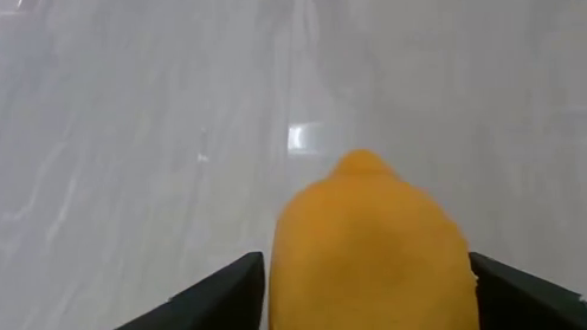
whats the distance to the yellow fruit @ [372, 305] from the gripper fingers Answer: The fingertips are 3.7 centimeters from the yellow fruit @ [372, 305].
